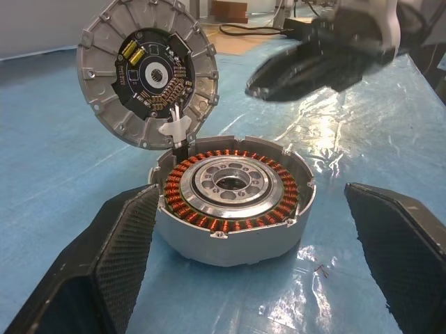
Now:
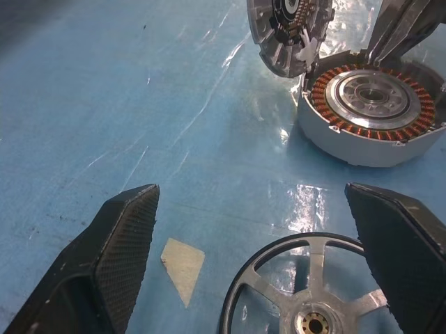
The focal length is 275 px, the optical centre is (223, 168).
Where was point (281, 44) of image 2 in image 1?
[130, 112]
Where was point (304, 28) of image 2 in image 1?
[176, 106]
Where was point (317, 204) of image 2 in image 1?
hidden
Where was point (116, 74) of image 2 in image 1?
[30, 133]
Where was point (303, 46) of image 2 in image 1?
[169, 121]
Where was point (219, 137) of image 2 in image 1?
[73, 204]
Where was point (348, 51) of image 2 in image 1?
[233, 136]
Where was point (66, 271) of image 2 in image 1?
on the gripper
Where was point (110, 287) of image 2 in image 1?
on the gripper
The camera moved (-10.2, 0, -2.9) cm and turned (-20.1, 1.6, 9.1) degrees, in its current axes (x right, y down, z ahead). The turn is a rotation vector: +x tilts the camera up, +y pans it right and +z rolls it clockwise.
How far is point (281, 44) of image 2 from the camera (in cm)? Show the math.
Same point in image 1: (130, 112)
Lens distortion: small
Corrected for the turn = (130, 112) rotated by (20.1, -1.6, -9.1) degrees = (90, 18)
Disparity in x = 90 - 281 = -191 px
Pixels from centre = 90 - 223 = -133 px
Depth = (focal length * move right - pixels from centre * move ahead) / disparity = (275 * (-10.2) - (-133) * (-2.9)) / (-191) = (-2805 - 385.7) / (-191) = -3190.7 / (-191) = 16.7 cm
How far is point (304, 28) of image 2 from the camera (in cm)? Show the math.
Same point in image 1: (176, 106)
Lens distortion: small
Corrected for the turn = (176, 106) rotated by (20.1, -1.6, -9.1) degrees = (141, 1)
Disparity in x = 141 - 304 = -163 px
Pixels from centre = 141 - 223 = -82 px
Depth = (focal length * move right - pixels from centre * move ahead) / disparity = (275 * (-10.2) - (-82) * (-2.9)) / (-163) = (-2805 - 237.8) / (-163) = -3042.8 / (-163) = 18.7 cm
